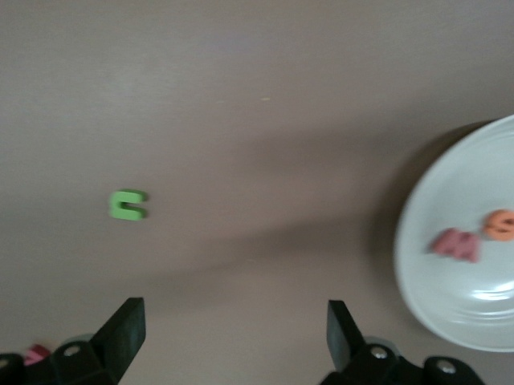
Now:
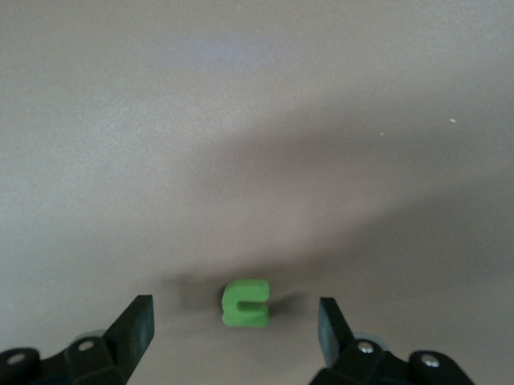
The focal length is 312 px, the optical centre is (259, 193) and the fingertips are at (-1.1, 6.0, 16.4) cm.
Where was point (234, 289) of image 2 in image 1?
[118, 193]
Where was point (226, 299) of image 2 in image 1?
[112, 199]
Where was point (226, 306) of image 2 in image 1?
[112, 204]
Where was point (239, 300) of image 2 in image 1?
[121, 201]
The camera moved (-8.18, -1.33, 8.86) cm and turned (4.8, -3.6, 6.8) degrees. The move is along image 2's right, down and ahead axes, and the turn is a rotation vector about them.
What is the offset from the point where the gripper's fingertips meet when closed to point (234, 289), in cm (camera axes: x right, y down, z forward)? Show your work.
Same point in image 1: (118, 193)
Lens distortion: small
Without the rotation = (118, 193) rotated by (-4.8, 3.6, -6.8) degrees = (143, 234)
Parallax in x = 143 − 234 = -91 px
Pixels from centre = 143 − 259 = -116 px
Depth = (focal length × move right − pixels from centre × move ahead) / parallax = (312 × (-8.18) − (-116) × 8.86) / (-91) = (-2552.16 − (-1027.76)) / (-91) = -1524.4 / (-91) = 16.8 cm
Right of the camera = (x − centre x) × depth / focal length = (234 − 259) × 16.8 / 312 = -1.3 cm
Down from the camera = (y − centre y) × depth / focal length = (289 − 193) × 16.8 / 312 = 5.2 cm
From the fingertips = (right, down, depth) − fingertips = (-1.3, 5.2, 16.8) − (-1.1, 6.0, 16.4) = (-0.2, -0.8, 0.4) cm
Between the fingers? yes
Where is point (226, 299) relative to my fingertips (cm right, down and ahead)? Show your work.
Same point in image 1: (112, 199)
Lens distortion: small
Without the rotation = (112, 199) rotated by (-4.8, 3.6, -6.8) degrees = (138, 241)
Parallax in x = 138 − 226 = -88 px
Pixels from centre = 138 − 259 = -121 px
Depth = (focal length × move right − pixels from centre × move ahead) / parallax = (312 × (-8.18) − (-121) × 8.86) / (-88) = (-2552.16 − (-1072.06)) / (-88) = -1480.1 / (-88) = 16.8 cm
Right of the camera = (x − centre x) × depth / focal length = (226 − 259) × 16.8 / 312 = -1.8 cm
Down from the camera = (y − centre y) × depth / focal length = (299 − 193) × 16.8 / 312 = 5.7 cm
From the fingertips = (right, down, depth) − fingertips = (-1.8, 5.7, 16.8) − (-1.1, 6.0, 16.4) = (-0.7, -0.3, 0.4) cm
Between the fingers? yes
